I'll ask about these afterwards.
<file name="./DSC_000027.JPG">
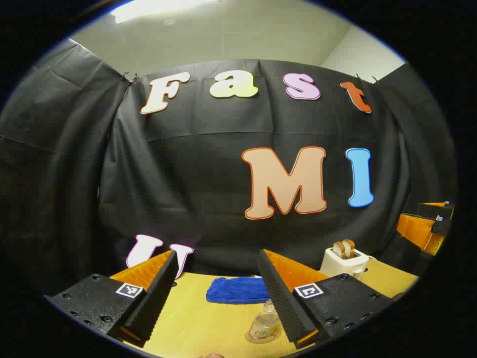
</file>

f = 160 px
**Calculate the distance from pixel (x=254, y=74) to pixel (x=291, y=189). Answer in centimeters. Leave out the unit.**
67.9

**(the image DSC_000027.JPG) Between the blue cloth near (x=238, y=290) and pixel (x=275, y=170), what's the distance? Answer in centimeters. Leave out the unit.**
50.0

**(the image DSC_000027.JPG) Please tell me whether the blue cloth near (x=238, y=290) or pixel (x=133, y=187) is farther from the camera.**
pixel (x=133, y=187)

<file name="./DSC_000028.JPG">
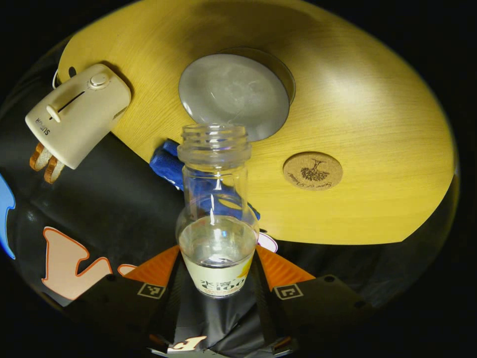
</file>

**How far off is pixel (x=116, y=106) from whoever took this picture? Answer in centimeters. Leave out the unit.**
15.6

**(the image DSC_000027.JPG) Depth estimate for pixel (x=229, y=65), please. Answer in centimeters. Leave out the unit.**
70.0

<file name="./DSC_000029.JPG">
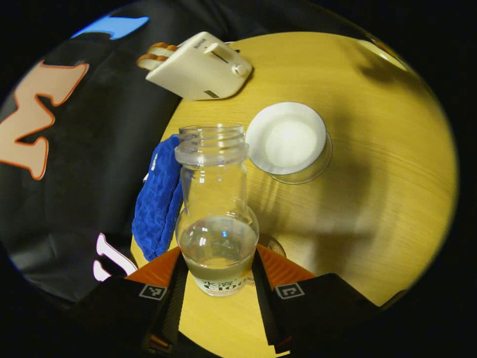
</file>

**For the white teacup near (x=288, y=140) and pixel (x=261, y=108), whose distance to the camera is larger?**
pixel (x=261, y=108)

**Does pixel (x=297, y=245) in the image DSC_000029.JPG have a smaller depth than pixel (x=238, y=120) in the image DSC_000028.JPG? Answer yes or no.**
No

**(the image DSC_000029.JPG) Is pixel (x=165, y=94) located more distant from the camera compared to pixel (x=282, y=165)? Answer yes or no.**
Yes

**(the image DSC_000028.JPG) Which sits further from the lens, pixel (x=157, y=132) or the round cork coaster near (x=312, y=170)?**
pixel (x=157, y=132)

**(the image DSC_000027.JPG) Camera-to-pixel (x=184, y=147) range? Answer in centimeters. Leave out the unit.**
60.2

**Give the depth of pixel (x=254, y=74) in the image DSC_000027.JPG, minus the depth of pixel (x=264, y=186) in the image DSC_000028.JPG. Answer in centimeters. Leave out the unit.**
35.4

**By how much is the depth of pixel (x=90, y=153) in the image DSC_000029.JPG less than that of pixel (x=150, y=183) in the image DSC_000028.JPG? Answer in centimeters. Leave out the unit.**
14.2

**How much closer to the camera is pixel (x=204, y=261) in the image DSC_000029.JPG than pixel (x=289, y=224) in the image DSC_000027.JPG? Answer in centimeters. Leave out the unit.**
47.1

